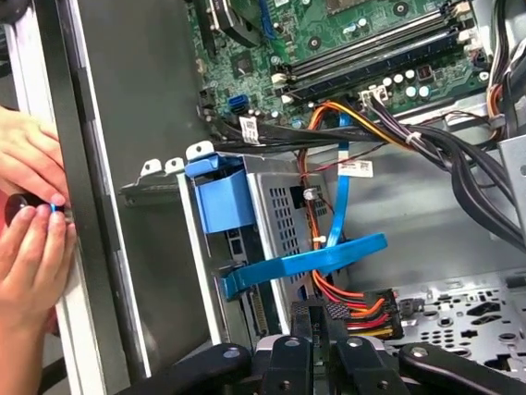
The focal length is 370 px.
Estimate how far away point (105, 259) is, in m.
0.201
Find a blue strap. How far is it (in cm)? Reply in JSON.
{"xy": [349, 252], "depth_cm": 15.8}
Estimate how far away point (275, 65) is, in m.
0.317
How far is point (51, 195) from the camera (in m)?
0.417
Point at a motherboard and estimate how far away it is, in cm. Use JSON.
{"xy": [299, 30], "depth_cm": 32.7}
